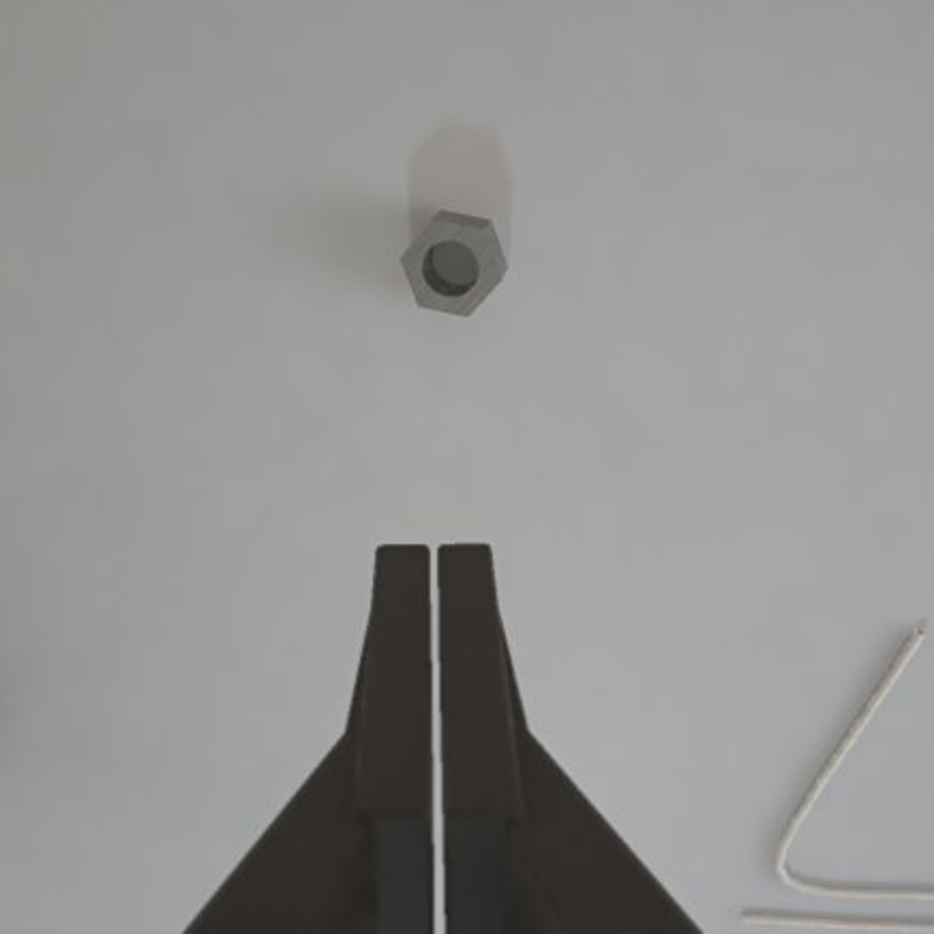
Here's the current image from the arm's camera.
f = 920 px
Input: In this image, is the nut less than 60 centimetres from the tips of the fingers? (Y/N)
Output: Y.
Input: Is the point at <682, 761> less than 17 centimetres from the gripper's fingertips? (Y/N)
Output: N.
Input: Quick check: the point at <273, 343> or the point at <909, 697>, which is closer to the claw?
Output: The point at <273, 343>.
